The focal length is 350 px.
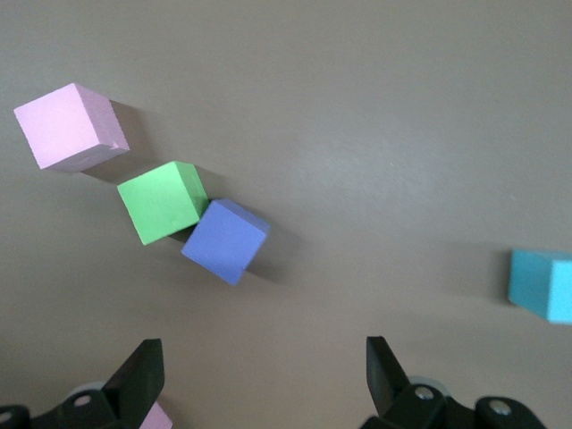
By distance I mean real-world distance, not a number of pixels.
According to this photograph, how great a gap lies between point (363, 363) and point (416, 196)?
7.67 inches

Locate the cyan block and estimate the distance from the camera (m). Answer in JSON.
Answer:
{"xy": [542, 284], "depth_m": 0.333}

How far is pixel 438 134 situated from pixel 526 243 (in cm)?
15.6

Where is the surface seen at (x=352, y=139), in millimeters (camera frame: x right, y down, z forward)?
(68, -80, 365)

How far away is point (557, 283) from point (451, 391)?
0.166m

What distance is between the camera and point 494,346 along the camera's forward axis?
15.16 inches

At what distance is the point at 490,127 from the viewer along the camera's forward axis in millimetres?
364

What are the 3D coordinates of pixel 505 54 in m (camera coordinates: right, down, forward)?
(0.227, -0.169, 0.357)

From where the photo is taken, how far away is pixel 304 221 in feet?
1.225

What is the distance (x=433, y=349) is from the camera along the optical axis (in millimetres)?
385

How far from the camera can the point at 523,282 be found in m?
0.359

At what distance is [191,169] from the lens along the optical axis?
0.357 metres

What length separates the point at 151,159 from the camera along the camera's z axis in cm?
36.9

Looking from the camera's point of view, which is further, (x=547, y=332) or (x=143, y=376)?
(x=547, y=332)

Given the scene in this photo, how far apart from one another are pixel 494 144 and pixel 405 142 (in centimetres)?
9.6

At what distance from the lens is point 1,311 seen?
1.252ft

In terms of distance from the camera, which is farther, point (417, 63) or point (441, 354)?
point (441, 354)

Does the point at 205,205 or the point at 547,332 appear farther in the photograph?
the point at 547,332
